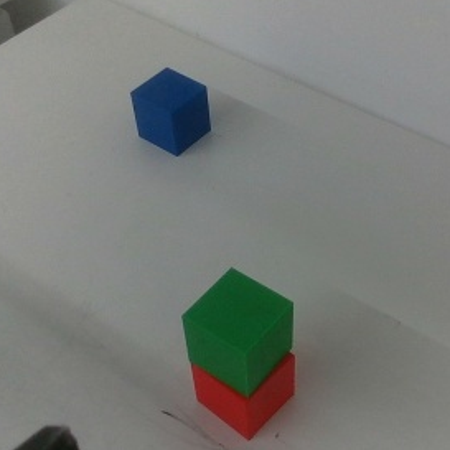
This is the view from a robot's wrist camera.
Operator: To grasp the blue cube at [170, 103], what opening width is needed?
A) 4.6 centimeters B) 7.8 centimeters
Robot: B) 7.8 centimeters
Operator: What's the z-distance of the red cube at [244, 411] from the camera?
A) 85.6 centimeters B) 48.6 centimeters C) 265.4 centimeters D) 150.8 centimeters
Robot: B) 48.6 centimeters
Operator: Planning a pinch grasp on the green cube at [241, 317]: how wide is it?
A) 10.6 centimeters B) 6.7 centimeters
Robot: B) 6.7 centimeters
